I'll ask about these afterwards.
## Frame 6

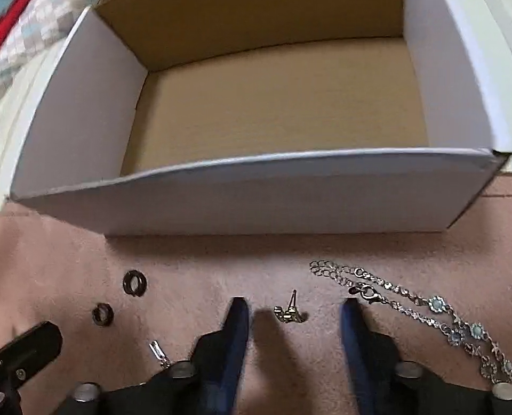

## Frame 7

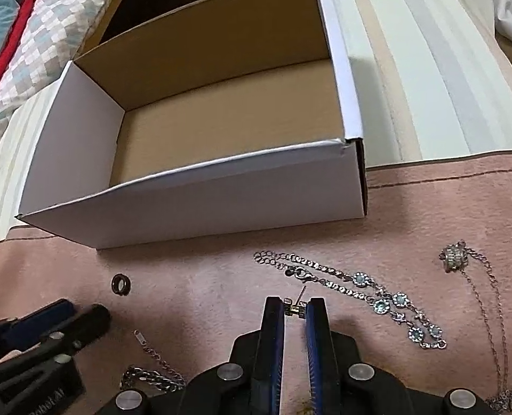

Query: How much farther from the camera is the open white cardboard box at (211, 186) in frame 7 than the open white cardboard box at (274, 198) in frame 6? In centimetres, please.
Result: 2.5 cm
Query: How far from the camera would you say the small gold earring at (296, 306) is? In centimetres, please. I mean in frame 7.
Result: About 15.0 cm
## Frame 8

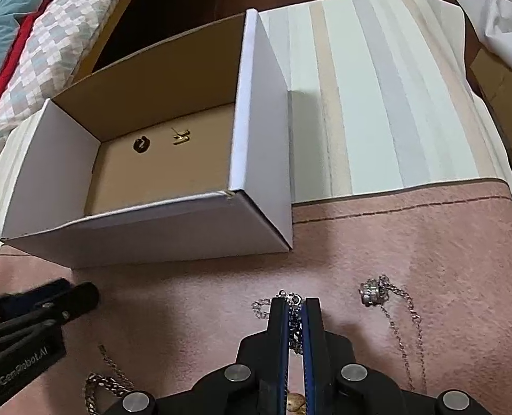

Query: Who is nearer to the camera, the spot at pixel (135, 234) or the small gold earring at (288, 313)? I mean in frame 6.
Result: The small gold earring at (288, 313)
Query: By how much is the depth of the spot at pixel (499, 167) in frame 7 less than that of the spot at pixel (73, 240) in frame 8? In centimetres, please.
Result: 2.3 cm
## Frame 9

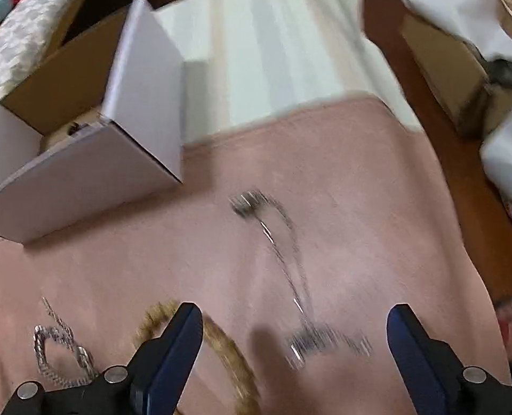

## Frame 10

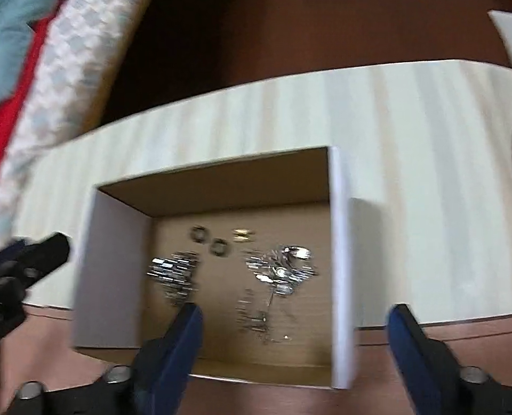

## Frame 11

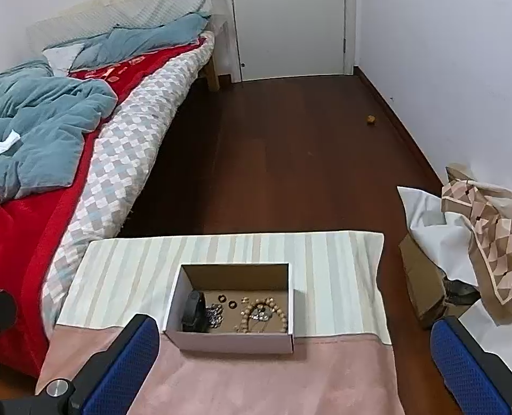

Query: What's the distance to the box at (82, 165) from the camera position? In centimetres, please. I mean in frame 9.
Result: About 16.4 cm
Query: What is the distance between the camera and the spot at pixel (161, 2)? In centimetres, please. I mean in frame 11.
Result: About 186.4 cm
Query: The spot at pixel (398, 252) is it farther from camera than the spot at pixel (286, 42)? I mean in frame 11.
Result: No
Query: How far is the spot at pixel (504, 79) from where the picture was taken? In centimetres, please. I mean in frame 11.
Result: About 70.2 cm
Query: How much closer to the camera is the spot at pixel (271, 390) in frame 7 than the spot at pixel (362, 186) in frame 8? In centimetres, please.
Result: 10.5 cm
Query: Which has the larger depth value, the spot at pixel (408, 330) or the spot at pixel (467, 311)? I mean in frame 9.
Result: The spot at pixel (467, 311)
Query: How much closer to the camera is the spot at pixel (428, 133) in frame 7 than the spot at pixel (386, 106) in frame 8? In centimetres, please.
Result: 2.9 cm
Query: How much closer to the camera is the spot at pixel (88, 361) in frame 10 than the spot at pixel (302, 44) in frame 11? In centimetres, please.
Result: 196.0 cm
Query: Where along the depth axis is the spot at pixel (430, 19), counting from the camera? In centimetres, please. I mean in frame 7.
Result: About 19.2 cm
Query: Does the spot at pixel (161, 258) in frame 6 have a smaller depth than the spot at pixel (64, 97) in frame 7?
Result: Yes
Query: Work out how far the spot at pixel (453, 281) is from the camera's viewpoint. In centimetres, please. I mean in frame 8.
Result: About 13.6 cm
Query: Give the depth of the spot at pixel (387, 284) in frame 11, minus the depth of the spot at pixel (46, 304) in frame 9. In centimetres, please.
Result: 80.5 cm
